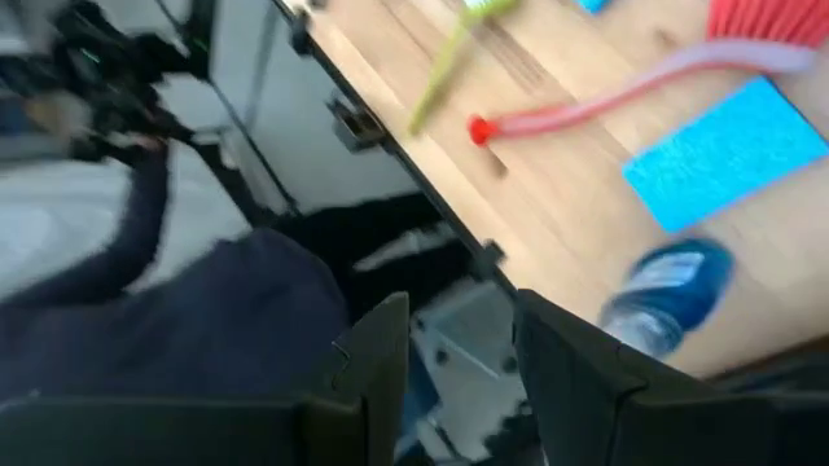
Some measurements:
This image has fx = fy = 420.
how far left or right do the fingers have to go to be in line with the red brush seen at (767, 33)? right by 19.2 cm
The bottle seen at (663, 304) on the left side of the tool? nope
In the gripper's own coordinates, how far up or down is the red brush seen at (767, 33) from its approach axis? up by 8.2 cm
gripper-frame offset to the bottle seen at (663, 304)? right by 13.6 cm / down by 6.9 cm / forward by 12.3 cm
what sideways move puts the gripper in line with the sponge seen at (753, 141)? right by 20.5 cm
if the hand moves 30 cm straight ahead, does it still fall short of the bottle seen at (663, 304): nope
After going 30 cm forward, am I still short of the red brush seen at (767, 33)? nope
